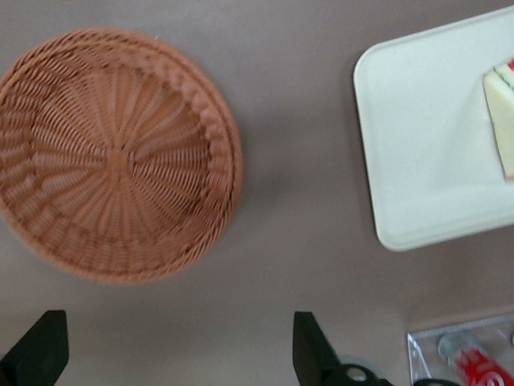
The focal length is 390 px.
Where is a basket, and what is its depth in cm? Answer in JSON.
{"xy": [113, 153], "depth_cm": 47.0}
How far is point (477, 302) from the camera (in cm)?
55.0
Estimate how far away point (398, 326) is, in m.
0.563
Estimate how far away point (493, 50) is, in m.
0.442
